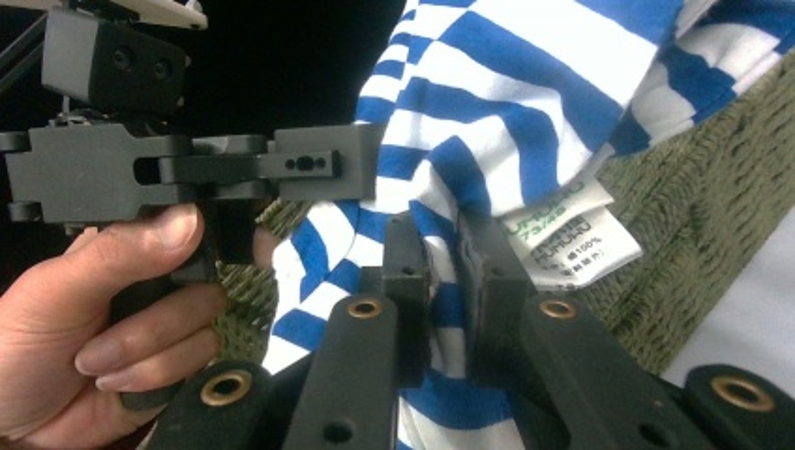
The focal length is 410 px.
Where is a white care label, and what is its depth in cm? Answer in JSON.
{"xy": [572, 242], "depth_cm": 10.1}
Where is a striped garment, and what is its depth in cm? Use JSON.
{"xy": [514, 85], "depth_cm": 8.9}
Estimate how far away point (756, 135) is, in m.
0.181
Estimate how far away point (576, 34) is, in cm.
8.2
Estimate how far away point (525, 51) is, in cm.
8.7
